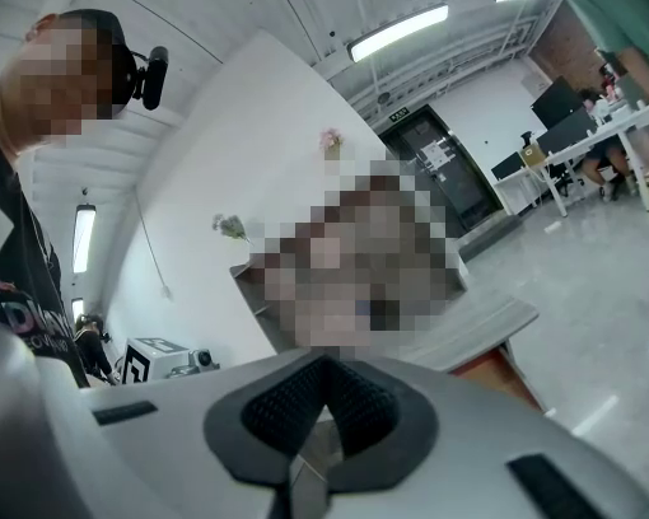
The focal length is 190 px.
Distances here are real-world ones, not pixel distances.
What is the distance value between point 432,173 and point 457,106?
1355mm

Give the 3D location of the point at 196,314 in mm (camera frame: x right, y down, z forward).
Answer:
(-966, 424, 1274)

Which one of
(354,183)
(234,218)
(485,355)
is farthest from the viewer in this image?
(234,218)

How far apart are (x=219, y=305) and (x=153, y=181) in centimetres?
135.2

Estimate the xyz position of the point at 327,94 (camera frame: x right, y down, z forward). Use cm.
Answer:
(1.7, -83.0, 78.7)

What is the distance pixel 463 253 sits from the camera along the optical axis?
2.67 meters

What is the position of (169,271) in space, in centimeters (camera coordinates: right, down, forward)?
(-128.0, 10.7, 134.2)

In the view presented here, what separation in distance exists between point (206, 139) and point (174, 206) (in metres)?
0.57

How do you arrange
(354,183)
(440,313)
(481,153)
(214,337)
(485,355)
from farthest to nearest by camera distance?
(481,153)
(214,337)
(354,183)
(440,313)
(485,355)

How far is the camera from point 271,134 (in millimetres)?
906

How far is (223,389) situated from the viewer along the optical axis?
0.06 m

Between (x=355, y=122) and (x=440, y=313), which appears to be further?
(x=355, y=122)

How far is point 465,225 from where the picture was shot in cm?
273.4

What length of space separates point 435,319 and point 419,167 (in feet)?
10.27

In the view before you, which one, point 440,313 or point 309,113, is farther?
point 309,113

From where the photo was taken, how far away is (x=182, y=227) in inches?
47.93

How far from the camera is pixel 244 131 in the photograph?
957 millimetres

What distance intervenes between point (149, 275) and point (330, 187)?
1912 mm

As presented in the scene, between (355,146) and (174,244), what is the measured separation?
4.752ft

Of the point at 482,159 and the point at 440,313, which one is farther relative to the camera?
the point at 482,159

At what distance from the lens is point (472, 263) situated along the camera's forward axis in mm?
2359

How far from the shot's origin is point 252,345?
1114 mm

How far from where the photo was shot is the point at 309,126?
2.745 ft
